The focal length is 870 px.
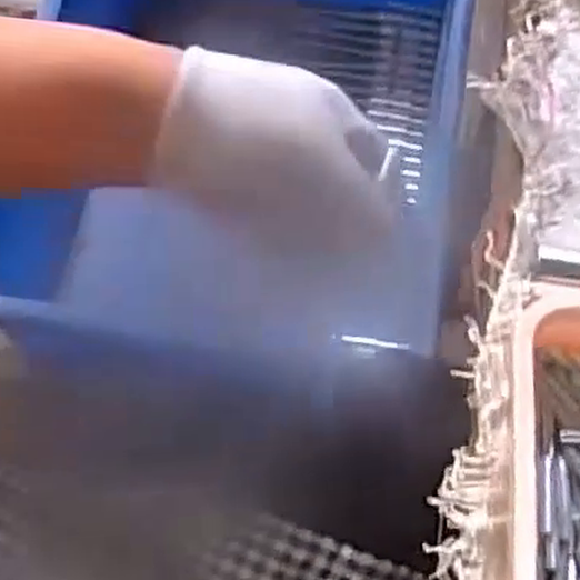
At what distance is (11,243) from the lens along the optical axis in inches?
23.13

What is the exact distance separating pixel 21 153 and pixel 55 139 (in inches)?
0.63

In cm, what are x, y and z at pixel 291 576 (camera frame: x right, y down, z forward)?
(0.1, 14.0, 42.0)

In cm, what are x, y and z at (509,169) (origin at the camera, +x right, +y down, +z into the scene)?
(9.3, -5.1, 36.5)

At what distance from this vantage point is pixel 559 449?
307 mm

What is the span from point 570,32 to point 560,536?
0.735ft

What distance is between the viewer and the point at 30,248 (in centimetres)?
59.3

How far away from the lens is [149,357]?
65.2 centimetres

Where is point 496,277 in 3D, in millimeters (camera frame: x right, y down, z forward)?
(83, -5, 345)

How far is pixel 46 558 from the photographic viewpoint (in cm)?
42.6

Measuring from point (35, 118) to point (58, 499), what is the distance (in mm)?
191

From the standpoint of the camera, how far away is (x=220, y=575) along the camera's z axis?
0.416m

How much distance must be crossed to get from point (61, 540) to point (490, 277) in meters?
0.246

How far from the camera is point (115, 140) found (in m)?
0.364

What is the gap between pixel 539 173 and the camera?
14.01 inches

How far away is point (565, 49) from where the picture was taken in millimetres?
381
